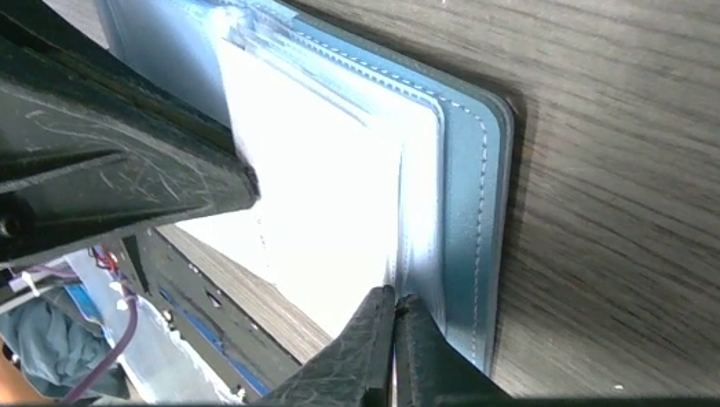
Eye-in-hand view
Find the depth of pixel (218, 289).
Roughly 12 inches.
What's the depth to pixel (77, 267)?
Close to 28 inches.
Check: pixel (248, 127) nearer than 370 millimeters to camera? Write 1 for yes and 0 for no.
1
